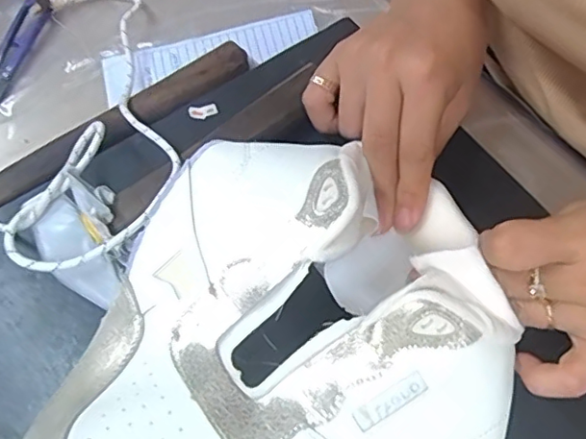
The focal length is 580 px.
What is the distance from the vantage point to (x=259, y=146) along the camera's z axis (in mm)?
309

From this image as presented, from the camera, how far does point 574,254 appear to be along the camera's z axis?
0.237 metres

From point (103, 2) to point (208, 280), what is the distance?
0.260 m

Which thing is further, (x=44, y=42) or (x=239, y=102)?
(x=44, y=42)

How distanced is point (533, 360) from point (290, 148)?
0.519ft

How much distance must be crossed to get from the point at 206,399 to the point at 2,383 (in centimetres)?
12.3

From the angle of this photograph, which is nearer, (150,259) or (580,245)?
(580,245)

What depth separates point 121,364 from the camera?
26.4 cm

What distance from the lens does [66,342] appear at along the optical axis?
1.003ft

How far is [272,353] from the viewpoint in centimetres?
25.4

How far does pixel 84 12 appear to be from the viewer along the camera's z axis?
421 mm

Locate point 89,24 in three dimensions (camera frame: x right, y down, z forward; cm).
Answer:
(-14.2, -13.8, 41.7)

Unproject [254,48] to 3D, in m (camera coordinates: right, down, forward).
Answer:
(-0.026, -0.120, 0.405)

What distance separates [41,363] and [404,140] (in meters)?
0.216

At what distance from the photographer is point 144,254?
11.34 inches

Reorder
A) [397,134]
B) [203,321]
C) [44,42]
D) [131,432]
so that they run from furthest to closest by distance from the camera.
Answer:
[44,42] > [397,134] > [203,321] > [131,432]

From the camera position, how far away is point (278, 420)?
0.241 metres

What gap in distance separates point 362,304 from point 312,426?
0.075 meters

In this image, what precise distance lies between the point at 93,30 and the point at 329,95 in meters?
0.194

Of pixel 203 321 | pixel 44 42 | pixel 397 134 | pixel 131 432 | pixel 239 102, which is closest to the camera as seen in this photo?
pixel 131 432

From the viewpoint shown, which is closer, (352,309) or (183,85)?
(352,309)

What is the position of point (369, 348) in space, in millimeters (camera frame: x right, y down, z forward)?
(33, 55, 245)

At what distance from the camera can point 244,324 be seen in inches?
10.11
